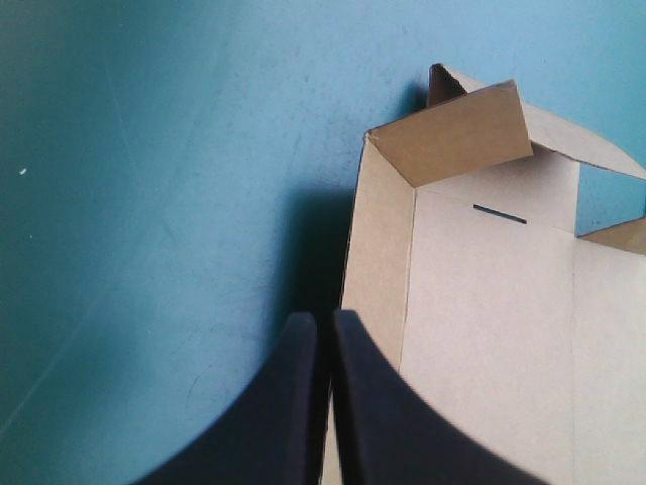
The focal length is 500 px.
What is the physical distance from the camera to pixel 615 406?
435 millimetres

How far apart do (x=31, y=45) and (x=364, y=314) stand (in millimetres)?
250

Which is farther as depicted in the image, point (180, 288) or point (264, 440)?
point (180, 288)

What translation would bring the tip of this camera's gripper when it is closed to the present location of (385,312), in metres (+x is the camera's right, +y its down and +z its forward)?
(0.043, 0.033, 0.216)

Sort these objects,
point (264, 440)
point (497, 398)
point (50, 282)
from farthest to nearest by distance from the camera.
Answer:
point (497, 398) → point (50, 282) → point (264, 440)

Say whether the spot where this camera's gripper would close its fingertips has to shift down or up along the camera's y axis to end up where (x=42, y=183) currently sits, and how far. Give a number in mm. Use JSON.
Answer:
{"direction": "up", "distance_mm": 50}

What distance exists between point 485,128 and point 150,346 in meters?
0.24

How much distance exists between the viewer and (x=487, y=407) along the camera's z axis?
1.237 feet

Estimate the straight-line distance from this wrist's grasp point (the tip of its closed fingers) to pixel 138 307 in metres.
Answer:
0.20

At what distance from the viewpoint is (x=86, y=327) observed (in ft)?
0.90

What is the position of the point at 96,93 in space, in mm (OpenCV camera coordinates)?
(-132, -73, 298)

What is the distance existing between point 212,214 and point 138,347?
3.46 inches

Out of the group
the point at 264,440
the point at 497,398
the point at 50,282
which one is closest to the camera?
the point at 264,440

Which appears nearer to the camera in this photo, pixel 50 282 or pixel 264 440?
pixel 264 440

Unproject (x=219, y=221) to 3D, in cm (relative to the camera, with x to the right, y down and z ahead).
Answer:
(-6.3, 0.3, 31.5)

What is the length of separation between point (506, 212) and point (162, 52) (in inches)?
11.58

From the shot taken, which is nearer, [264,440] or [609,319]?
[264,440]

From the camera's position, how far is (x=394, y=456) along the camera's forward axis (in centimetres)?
6.3

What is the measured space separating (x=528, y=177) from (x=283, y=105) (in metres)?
0.23

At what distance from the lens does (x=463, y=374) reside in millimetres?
373

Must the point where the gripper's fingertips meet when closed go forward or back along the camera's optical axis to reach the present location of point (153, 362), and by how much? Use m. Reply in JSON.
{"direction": "forward", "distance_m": 0.164}

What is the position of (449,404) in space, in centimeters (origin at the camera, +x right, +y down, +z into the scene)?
(9.4, 13.5, 36.3)

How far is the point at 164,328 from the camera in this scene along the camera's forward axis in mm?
289

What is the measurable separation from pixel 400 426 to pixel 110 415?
247 mm

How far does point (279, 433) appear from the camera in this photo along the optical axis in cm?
7.0

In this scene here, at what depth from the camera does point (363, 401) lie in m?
0.08

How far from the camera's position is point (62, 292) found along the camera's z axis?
0.890 feet
